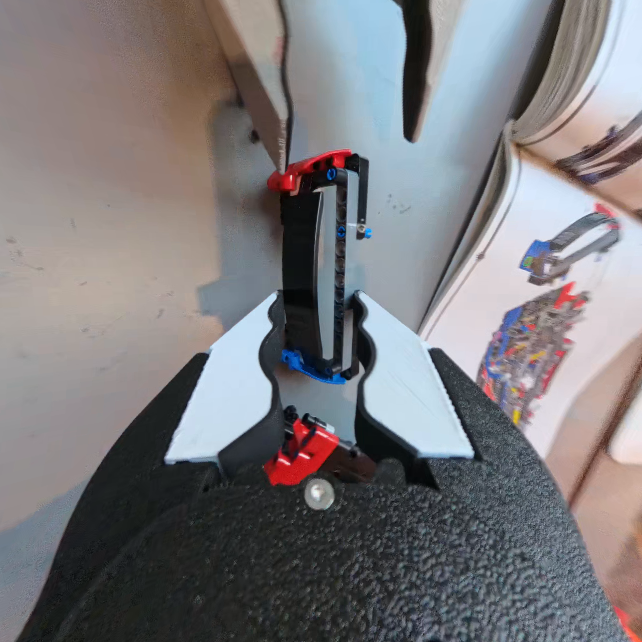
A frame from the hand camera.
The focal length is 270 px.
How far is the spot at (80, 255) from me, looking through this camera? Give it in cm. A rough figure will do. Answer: 14cm.
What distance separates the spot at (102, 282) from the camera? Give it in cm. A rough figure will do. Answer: I'd say 14cm.
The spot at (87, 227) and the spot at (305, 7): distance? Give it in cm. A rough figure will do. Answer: Looks like 15cm.
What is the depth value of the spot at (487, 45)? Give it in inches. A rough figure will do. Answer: About 6in from the camera.
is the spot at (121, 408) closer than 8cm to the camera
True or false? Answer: false
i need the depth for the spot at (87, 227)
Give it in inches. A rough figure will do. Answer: That's 5in.
